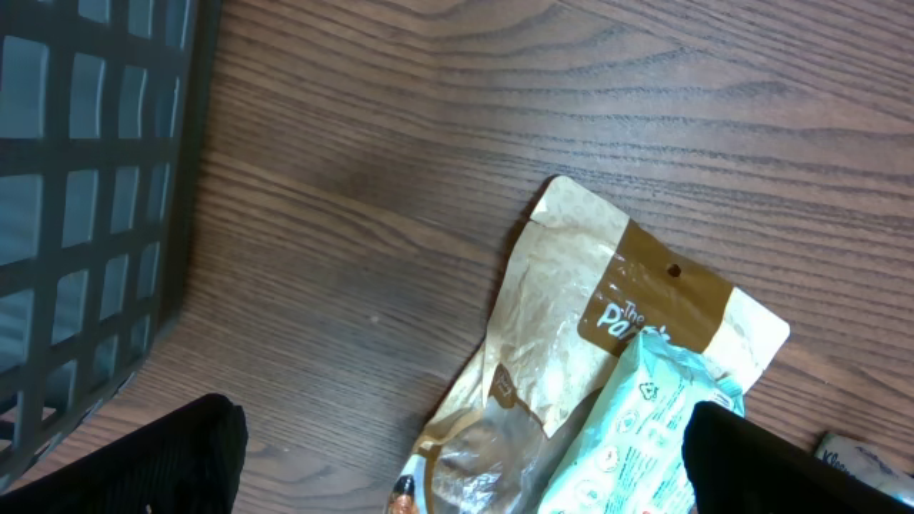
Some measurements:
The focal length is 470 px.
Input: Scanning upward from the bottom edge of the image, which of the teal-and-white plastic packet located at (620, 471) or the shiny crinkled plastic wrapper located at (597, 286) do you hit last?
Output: the shiny crinkled plastic wrapper
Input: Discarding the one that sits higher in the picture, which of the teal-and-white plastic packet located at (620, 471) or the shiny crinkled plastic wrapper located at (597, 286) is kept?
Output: the teal-and-white plastic packet
